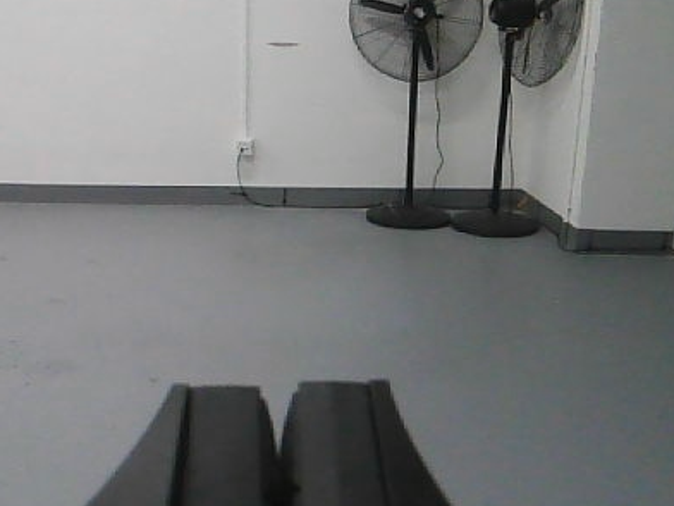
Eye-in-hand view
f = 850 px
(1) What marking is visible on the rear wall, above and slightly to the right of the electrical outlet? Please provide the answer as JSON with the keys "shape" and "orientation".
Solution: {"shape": "short thin streak", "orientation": "horizontal"}
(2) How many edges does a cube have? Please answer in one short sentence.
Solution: A cube has twelve edges.
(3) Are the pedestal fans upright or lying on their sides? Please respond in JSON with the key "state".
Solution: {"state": "upright"}
(4) depth check: the point at column 377, row 221 beyond the point at column 55, row 412?
Solution: Yes.
(5) which one closer to camera, the white wall @ column 7, row 6 or the point at column 215, row 329?
Solution: The point at column 215, row 329.
(6) How much extra distance from the camera does the point at column 343, row 73 have compared with the point at column 239, row 291?
Solution: 1.05 metres.
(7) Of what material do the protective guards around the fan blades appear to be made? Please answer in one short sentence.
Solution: The guards appear to be made of metal wire.
